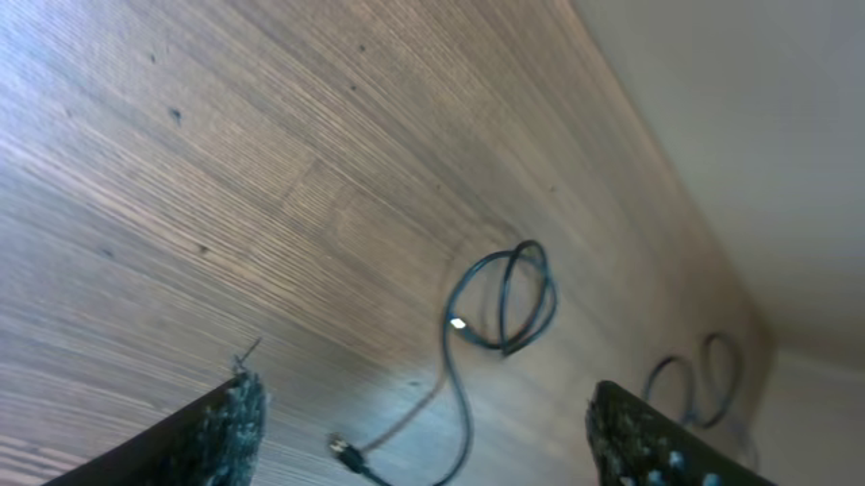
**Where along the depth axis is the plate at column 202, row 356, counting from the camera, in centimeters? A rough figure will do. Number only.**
Plate not found

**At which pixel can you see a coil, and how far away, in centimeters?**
column 449, row 343, 38 centimeters

